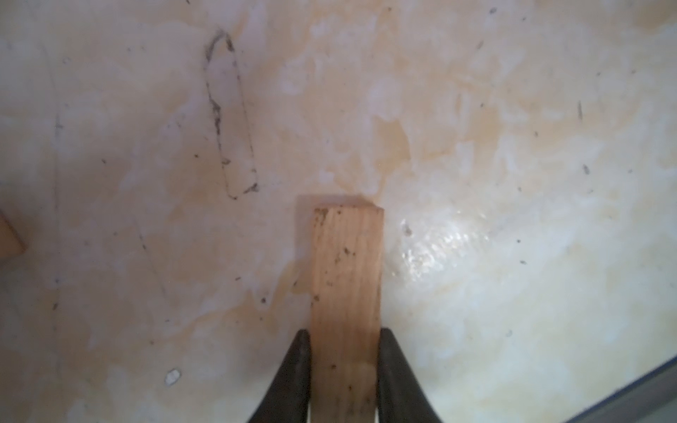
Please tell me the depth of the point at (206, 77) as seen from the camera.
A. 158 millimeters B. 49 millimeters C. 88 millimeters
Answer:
C. 88 millimeters
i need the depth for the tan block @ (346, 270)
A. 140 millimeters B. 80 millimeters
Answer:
B. 80 millimeters
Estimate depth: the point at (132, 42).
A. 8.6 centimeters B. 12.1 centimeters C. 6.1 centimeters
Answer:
A. 8.6 centimeters
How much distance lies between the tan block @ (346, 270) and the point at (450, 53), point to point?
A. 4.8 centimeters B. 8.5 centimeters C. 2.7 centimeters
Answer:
B. 8.5 centimeters
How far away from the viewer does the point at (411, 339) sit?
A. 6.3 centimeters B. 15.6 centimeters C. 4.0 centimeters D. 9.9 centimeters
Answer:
D. 9.9 centimeters
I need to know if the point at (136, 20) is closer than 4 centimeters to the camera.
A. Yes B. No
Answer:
B. No
